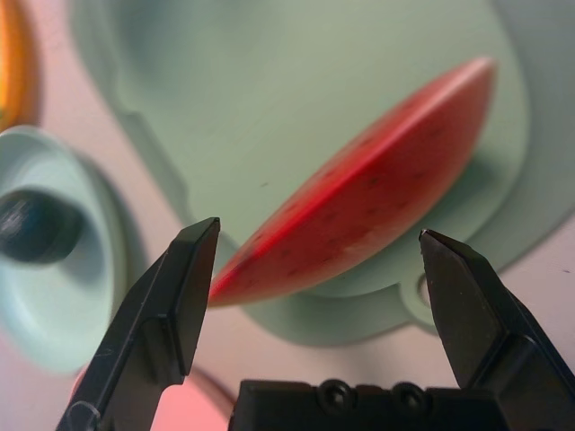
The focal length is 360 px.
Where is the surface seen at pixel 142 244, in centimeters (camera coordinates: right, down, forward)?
(-10.2, 2.0, 24.9)

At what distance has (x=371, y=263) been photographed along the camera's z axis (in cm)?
18.2

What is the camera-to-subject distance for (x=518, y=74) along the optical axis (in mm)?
141

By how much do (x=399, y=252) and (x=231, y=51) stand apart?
0.14m

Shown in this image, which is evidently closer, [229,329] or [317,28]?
[317,28]

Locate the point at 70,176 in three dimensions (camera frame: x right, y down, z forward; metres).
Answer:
(-0.165, -0.031, 0.269)

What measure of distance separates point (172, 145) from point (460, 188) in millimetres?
168

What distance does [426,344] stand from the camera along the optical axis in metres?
0.17

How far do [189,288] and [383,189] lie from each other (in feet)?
0.24

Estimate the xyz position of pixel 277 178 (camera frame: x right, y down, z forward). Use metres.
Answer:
(-0.005, -0.022, 0.199)

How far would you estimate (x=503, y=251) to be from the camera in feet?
0.50

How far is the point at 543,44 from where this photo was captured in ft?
0.45

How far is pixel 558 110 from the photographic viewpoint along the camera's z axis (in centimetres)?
13.7

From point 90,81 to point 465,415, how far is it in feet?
0.94

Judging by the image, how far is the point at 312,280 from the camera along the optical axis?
0.520 feet

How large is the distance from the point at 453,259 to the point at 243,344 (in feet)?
0.55

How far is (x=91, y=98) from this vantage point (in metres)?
0.25

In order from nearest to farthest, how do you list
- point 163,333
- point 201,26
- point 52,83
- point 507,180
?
point 163,333 → point 507,180 → point 201,26 → point 52,83

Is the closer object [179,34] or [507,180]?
[507,180]

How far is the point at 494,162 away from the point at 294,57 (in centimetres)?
10.8

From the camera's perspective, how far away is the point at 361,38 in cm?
16.6

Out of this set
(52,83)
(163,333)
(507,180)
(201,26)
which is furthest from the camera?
(52,83)

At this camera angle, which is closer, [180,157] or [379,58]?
[379,58]
